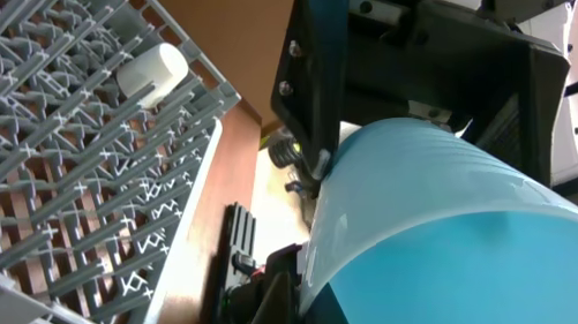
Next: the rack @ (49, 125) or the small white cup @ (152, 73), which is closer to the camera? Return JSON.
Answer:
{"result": "rack"}
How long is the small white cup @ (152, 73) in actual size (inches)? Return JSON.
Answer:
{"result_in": 4.2}
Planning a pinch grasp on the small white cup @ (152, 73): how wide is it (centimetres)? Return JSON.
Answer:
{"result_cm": 6.8}
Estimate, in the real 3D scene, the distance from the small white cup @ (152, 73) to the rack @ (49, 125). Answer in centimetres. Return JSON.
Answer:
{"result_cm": 16.5}
